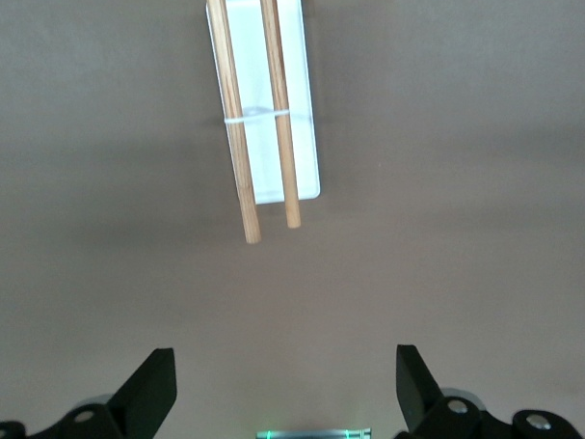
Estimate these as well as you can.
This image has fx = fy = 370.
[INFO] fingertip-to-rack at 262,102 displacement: 47 millimetres to the left, then 165 millimetres up, then 290 millimetres forward
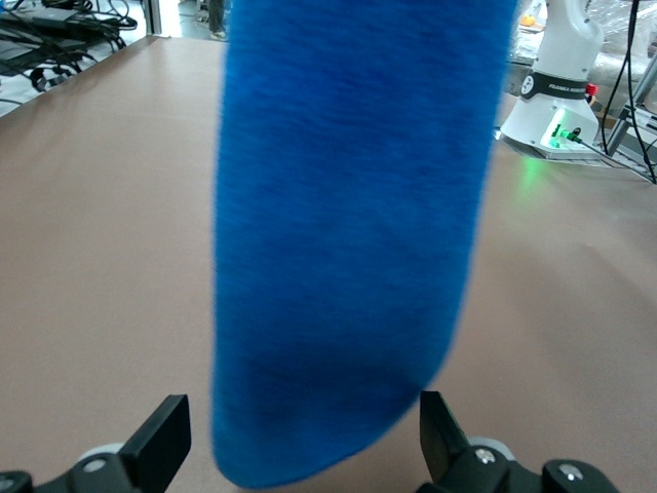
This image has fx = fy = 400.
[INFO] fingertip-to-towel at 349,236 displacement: 16 millimetres to the right, then 70 millimetres up, then 36 millimetres back
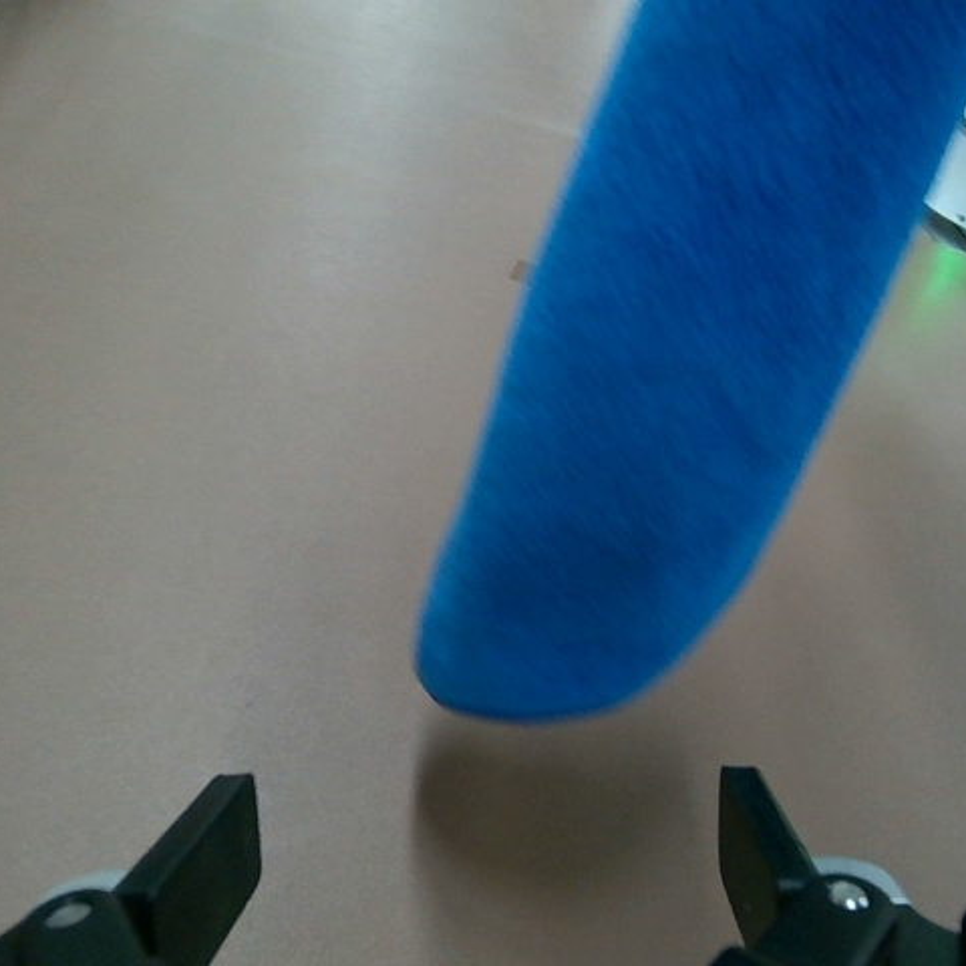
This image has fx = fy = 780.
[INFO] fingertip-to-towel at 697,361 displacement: 49 millimetres to the right, then 92 millimetres up, then 37 millimetres forward
